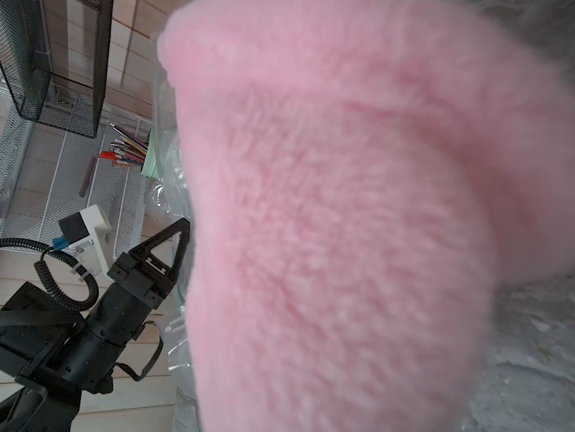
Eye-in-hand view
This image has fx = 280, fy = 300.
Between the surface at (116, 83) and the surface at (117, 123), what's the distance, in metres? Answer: That's roughly 0.080 metres.
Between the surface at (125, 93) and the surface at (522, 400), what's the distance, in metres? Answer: That's roughly 0.787 metres.
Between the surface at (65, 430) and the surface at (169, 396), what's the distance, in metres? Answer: That's roughly 0.461 metres.
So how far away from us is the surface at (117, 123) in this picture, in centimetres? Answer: I'd estimate 64.1 centimetres.
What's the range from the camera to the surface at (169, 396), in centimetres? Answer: The camera is 66.2 centimetres from the surface at (169, 396).
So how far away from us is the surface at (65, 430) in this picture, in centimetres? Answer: Roughly 26.0 centimetres.
